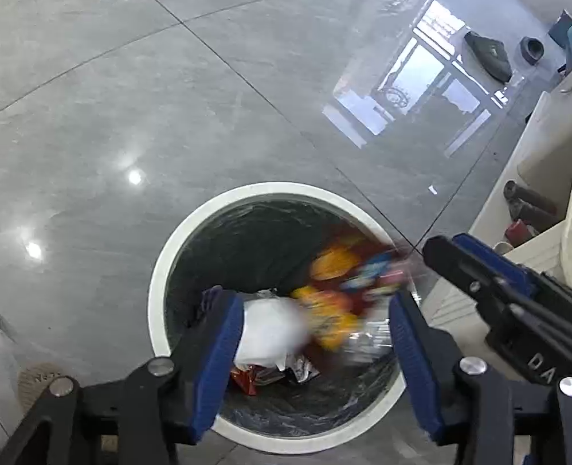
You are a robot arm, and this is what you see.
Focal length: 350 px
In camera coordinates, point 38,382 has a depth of 14 inches.
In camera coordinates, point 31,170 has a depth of 21 inches.
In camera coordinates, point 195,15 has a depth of 31 inches.
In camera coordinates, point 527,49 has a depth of 55 inches.
